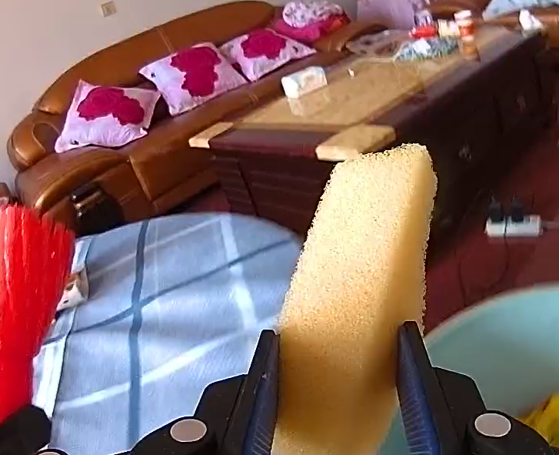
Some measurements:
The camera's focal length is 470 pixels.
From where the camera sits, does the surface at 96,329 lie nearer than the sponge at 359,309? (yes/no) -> No.
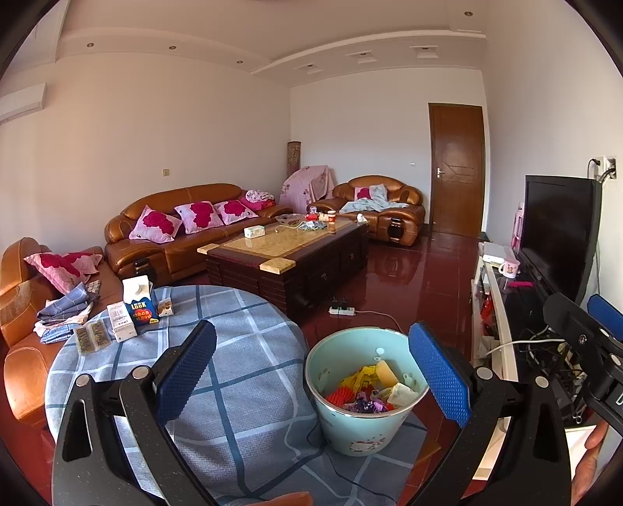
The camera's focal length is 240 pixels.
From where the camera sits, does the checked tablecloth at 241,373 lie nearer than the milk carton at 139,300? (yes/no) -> Yes.
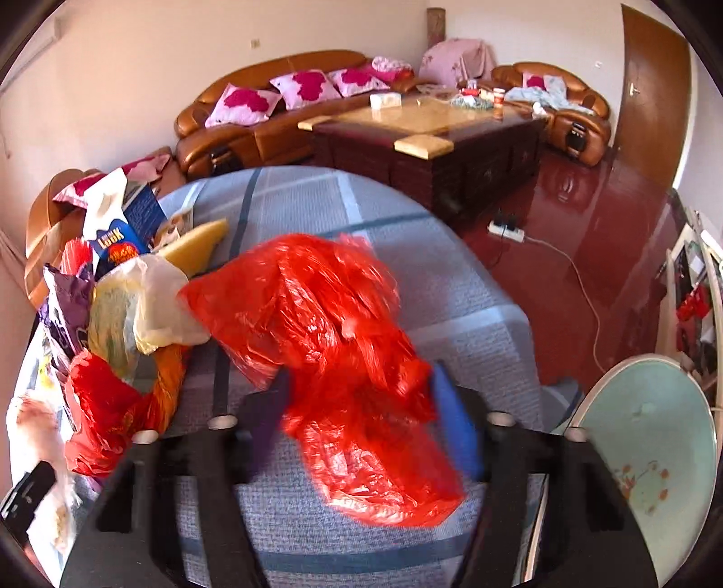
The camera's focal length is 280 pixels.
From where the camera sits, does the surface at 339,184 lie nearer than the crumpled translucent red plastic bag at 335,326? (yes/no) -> No.
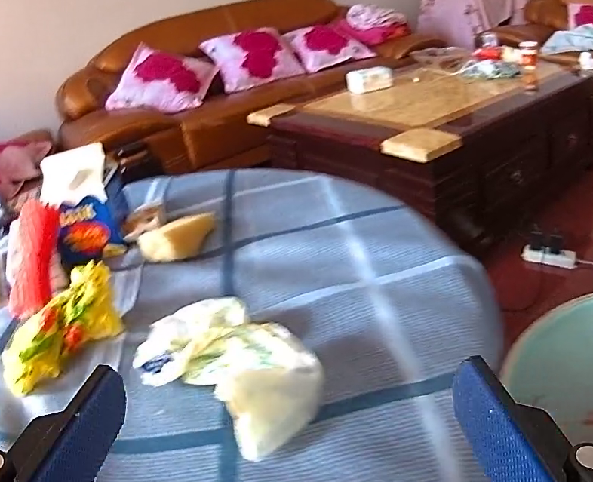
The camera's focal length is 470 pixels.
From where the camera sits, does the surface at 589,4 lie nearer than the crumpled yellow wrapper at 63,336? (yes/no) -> No.
